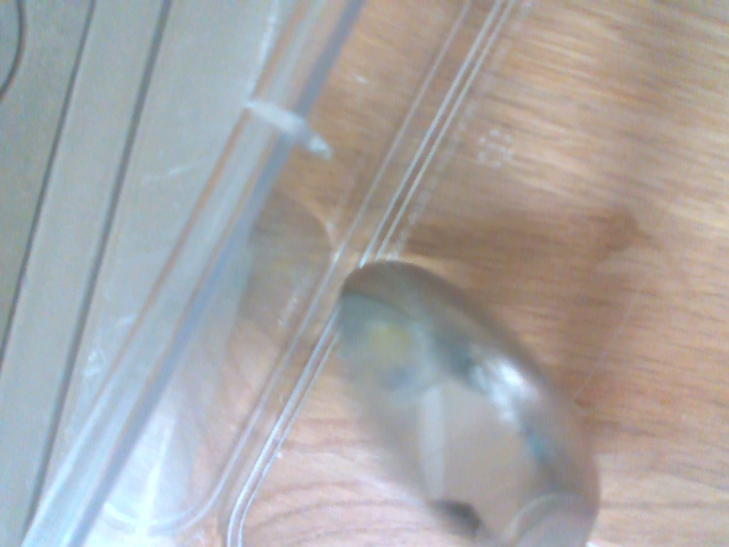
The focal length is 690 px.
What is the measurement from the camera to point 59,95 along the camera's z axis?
358mm

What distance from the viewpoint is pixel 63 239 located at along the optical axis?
1.192ft

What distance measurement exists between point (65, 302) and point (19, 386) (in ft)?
0.172

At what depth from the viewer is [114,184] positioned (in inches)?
14.14

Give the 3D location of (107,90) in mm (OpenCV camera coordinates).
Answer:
(-132, -90, 356)

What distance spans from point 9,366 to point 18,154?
0.112 meters

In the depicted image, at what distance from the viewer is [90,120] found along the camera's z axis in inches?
14.10

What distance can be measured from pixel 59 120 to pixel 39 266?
7.7 centimetres

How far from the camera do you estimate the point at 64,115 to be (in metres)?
0.359

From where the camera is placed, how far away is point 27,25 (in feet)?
1.165

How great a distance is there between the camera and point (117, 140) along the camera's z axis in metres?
0.358

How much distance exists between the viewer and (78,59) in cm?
35.6

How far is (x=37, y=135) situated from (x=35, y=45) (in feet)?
0.149

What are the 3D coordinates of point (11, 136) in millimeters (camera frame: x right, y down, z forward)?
(-184, -68, 362)
